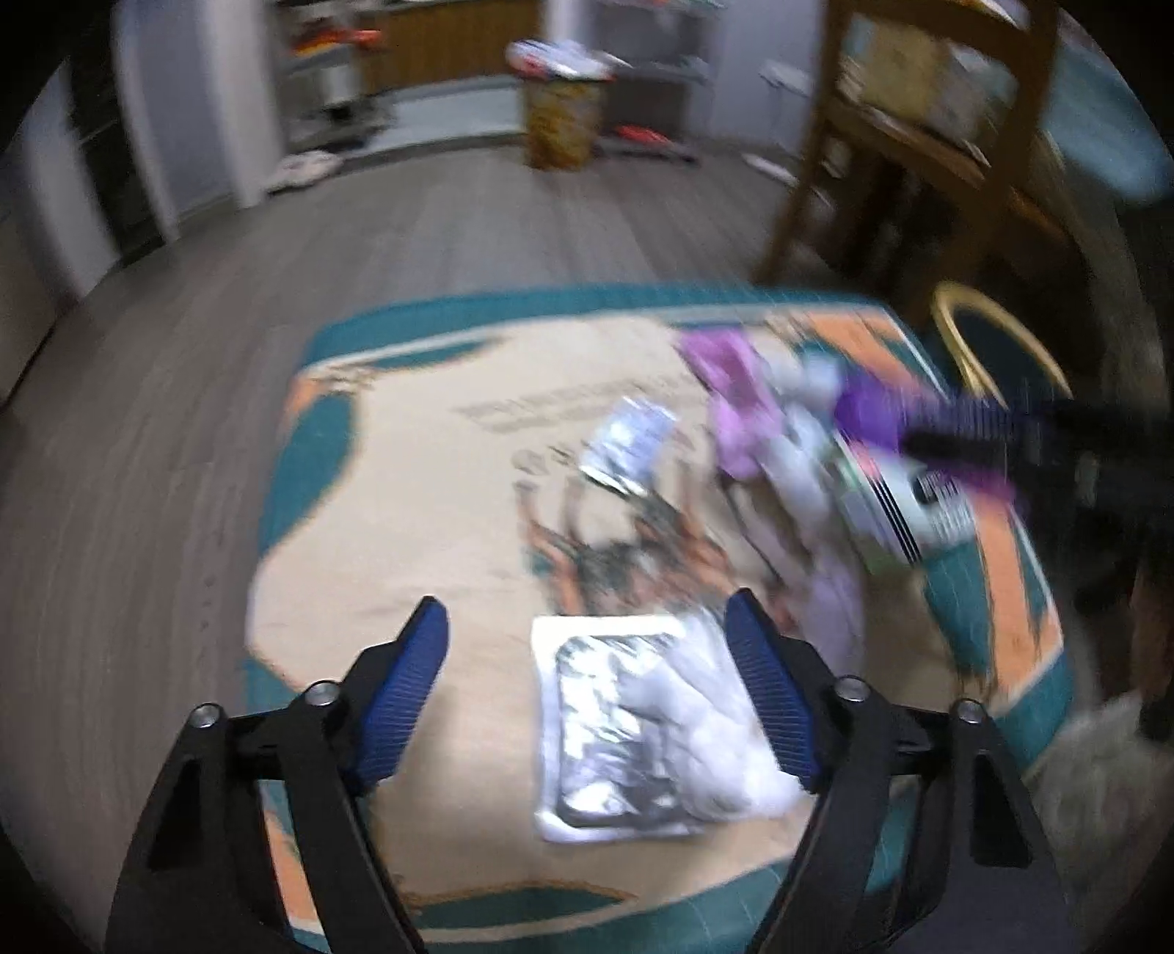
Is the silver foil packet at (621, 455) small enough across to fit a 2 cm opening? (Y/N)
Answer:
N.
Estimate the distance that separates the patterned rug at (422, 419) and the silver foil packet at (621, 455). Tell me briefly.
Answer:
~11.4 cm
